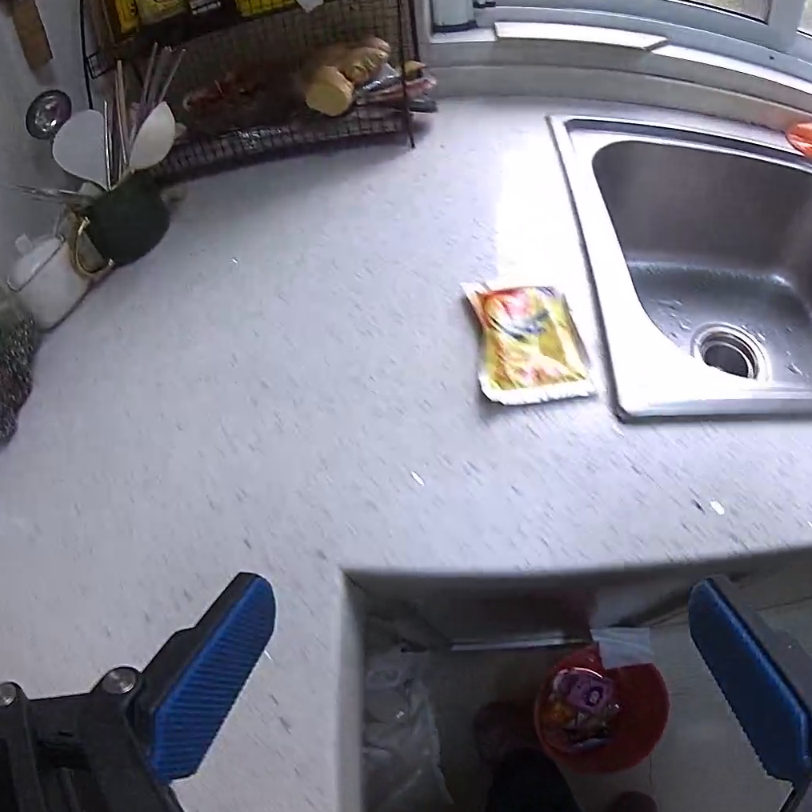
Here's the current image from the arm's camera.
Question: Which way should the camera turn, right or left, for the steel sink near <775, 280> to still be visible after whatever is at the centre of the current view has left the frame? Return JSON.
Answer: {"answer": "right"}

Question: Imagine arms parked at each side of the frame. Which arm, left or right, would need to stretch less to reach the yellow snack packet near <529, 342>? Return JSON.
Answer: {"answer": "right"}

